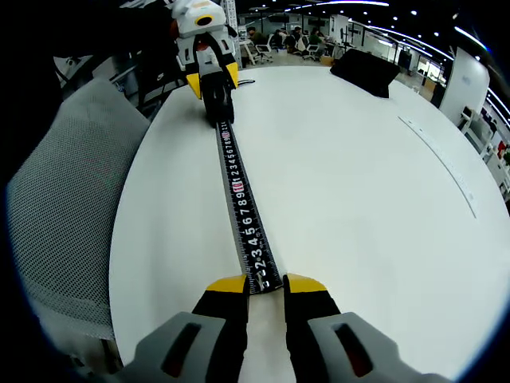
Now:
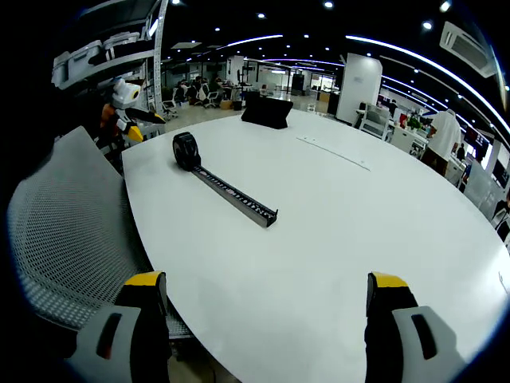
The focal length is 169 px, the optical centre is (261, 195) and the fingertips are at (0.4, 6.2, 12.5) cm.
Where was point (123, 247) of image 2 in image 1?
[103, 212]
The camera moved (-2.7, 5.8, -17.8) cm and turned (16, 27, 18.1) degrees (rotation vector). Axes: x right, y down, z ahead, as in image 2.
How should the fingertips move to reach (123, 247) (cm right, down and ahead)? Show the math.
Match in image 1: (103, 212)
Lens distortion: too large to triangulate
Estimated depth ~ 20.3 cm
Right of the camera ~ -23.3 cm
Down from the camera ~ 8.9 cm
Offset = (right, down, depth) - fingertips = (-23.3, 8.9, 20.3) - (0.4, 6.2, 12.5) = (-23.7, 2.7, 7.8) cm
Between the fingers? no
